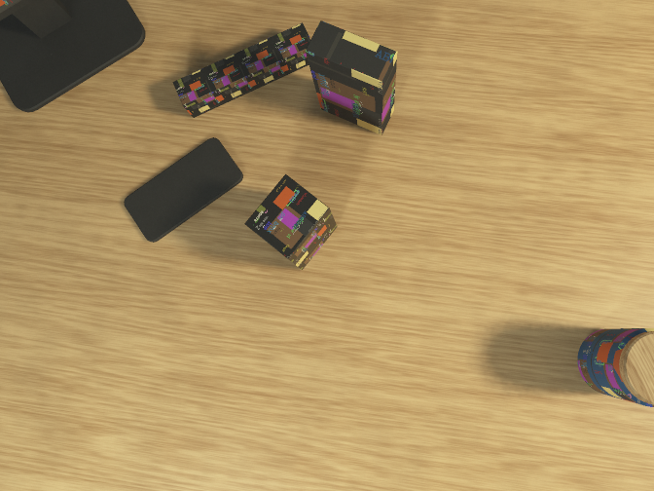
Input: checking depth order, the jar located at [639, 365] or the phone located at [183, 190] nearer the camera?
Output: Closer: the jar
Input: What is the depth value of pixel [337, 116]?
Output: Looks like 79.3 cm.
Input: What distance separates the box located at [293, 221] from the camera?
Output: Depth: 65.3 cm.
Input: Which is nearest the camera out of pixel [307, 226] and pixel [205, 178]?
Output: Pixel [307, 226] is closer to the camera.
